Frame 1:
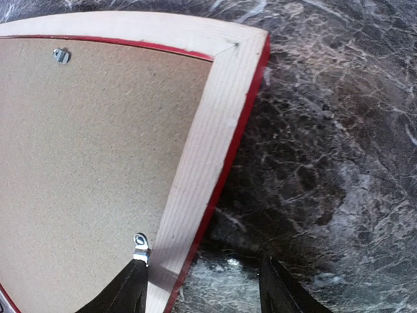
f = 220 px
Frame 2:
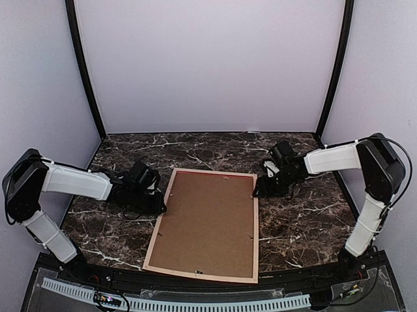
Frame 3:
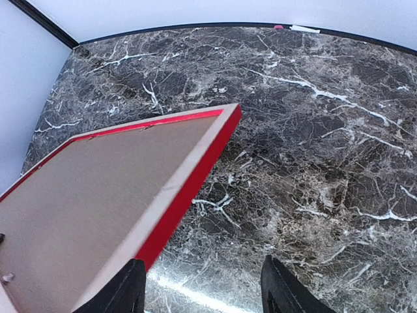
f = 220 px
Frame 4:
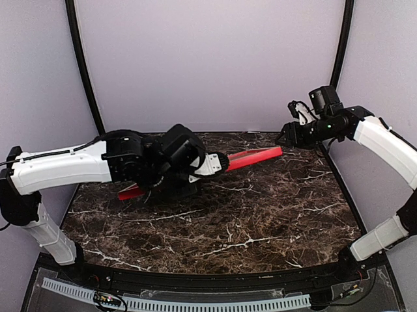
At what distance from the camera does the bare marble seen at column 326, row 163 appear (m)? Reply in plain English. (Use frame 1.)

Maybe 0.084 meters.

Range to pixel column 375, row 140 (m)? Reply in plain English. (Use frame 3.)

I'd say 0.278 meters.

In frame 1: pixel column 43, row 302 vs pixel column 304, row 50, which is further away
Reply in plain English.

Looks like pixel column 43, row 302.

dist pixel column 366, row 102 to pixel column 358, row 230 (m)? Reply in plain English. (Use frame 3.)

Straight line: 0.206 meters.

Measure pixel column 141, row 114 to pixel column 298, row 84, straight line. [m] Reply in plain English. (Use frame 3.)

Somewhere around 0.314 meters.

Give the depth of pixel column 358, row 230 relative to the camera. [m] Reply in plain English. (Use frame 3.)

The camera is 0.257 meters from pixel column 358, row 230.

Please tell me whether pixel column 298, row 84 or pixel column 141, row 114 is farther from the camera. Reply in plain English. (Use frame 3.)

It's pixel column 141, row 114.

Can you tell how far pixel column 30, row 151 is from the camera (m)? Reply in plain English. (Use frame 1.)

I'd estimate 0.147 meters.

